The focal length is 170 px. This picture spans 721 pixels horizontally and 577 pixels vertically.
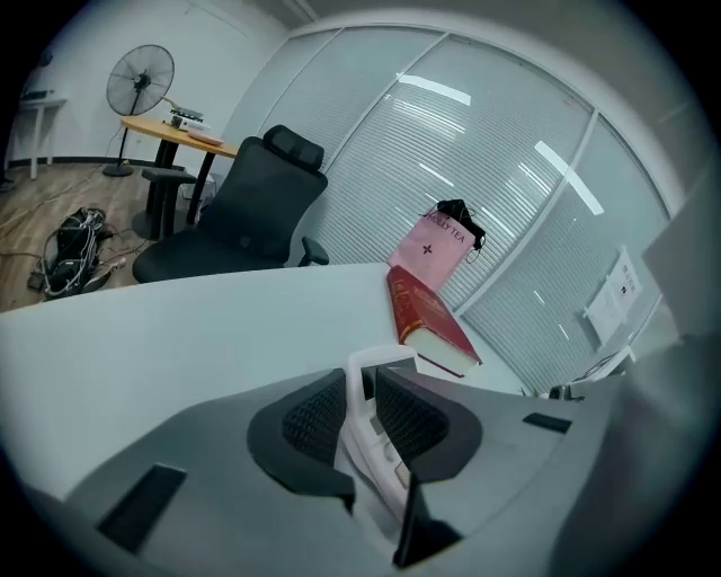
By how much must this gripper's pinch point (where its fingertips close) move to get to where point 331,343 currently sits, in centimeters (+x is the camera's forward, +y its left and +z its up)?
(7.4, 4.0, -0.7)

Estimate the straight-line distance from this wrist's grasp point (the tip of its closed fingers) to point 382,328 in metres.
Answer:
0.165

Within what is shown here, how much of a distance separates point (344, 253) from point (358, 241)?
11.8 centimetres

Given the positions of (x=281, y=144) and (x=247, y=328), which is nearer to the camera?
(x=247, y=328)

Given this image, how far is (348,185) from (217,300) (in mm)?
1037

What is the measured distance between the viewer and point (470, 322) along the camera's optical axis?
2.620 feet

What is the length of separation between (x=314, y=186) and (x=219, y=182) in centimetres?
159.8

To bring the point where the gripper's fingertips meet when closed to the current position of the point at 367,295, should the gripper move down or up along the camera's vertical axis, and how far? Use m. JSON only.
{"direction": "up", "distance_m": 0.040}

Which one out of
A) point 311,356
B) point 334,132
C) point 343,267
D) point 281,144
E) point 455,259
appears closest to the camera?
point 311,356

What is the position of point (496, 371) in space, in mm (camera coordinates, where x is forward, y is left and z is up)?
(492, -494, -301)

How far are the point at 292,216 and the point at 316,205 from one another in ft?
0.737

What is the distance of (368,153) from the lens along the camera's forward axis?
85.8cm

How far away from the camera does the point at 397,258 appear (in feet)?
2.101

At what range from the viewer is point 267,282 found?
0.192 meters

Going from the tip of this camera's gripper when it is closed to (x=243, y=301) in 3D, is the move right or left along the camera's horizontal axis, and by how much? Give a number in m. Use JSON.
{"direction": "left", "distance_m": 0.125}

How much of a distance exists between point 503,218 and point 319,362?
3.184ft

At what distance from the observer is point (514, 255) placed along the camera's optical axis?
643 millimetres

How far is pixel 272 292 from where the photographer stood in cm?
18.5

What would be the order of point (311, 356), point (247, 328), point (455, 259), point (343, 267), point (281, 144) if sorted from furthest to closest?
point (281, 144) > point (455, 259) > point (343, 267) > point (311, 356) > point (247, 328)

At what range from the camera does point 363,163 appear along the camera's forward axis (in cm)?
88.3

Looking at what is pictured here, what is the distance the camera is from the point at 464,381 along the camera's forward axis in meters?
0.298

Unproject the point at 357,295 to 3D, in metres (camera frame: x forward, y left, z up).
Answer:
(0.306, 0.006, -0.012)

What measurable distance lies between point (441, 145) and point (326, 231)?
0.835m

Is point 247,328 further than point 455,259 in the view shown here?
No

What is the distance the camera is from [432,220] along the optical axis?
56.8 cm

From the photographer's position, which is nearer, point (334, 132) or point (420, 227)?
point (420, 227)

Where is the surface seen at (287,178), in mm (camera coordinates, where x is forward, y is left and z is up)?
(821, 412, 625)
